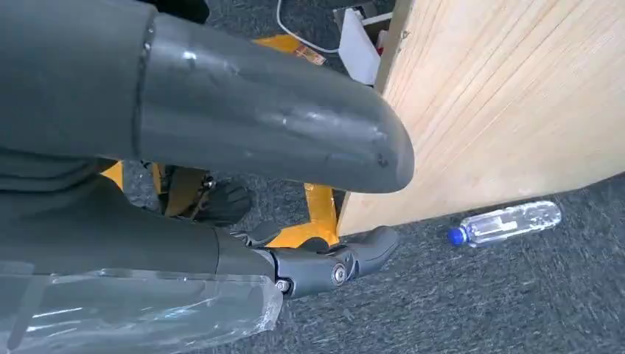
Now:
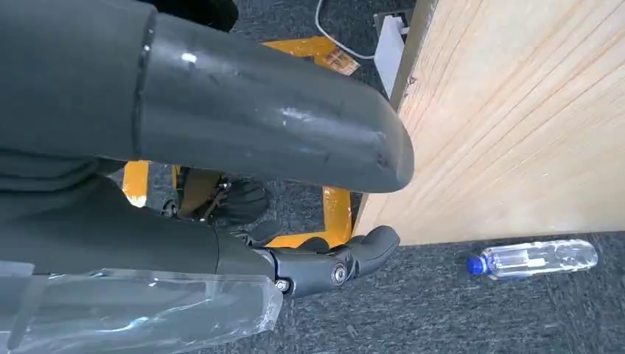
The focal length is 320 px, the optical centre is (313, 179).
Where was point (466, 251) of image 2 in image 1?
[445, 225]
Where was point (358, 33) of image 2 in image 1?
[320, 29]
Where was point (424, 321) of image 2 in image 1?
[415, 295]
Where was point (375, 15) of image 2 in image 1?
[334, 11]
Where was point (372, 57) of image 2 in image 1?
[337, 51]
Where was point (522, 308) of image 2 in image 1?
[501, 270]
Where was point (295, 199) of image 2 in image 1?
[277, 194]
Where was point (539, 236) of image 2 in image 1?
[509, 202]
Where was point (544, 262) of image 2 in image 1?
[516, 224]
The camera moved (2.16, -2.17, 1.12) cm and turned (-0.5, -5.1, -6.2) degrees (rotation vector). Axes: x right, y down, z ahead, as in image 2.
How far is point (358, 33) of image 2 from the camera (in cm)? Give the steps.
In image 1: (320, 29)
Lens distortion: small
Without the rotation = (320, 29) rotated by (0.5, 5.1, 6.2) degrees = (365, 28)
Shift in x = 365 - 358 = 7 px, too small to triangulate
Depth ≈ 86.2 cm
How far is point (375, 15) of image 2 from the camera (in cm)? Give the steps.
In image 1: (334, 11)
Lens distortion: small
Without the rotation = (334, 11) rotated by (0.5, 5.1, 6.2) degrees = (382, 10)
Shift in x = 382 - 375 = 7 px, too small to triangulate
Depth ≈ 86.8 cm
